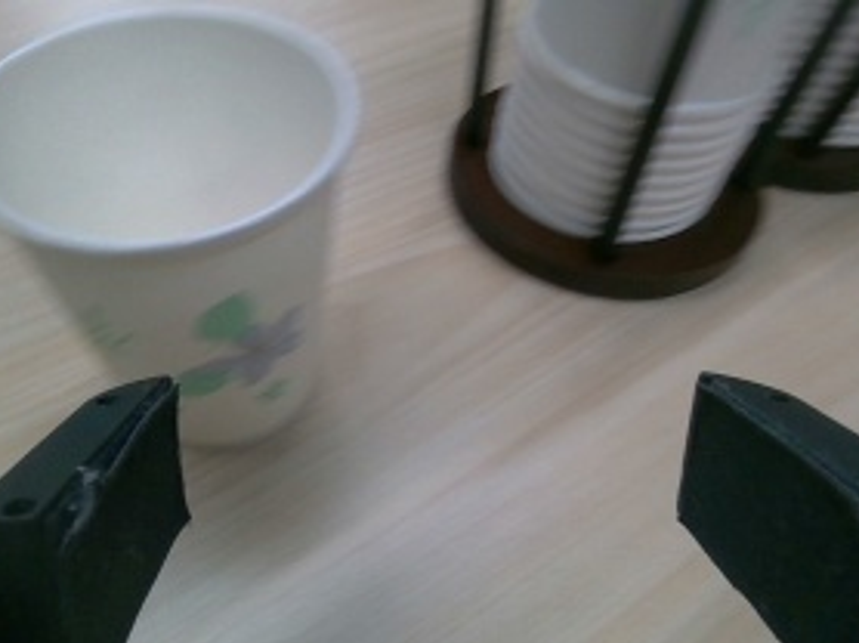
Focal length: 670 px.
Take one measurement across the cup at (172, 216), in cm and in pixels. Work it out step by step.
True span: about 7.2 cm
Endpoints: (66, 308), (347, 66)
Span in the image = sqrt((347 - 66)^2 + (308 - 66)^2) = 371 px
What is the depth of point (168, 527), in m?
0.09
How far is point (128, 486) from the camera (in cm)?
7.9
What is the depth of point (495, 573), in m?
0.16
